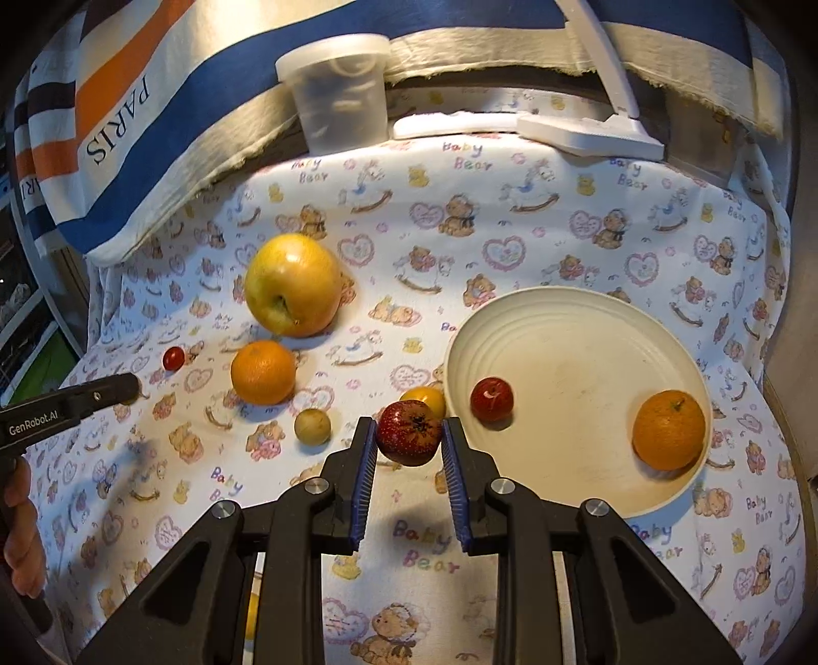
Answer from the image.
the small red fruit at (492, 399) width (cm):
3
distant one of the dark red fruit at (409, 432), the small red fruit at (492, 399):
small red fruit
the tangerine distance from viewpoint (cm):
12
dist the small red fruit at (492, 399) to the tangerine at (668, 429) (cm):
11
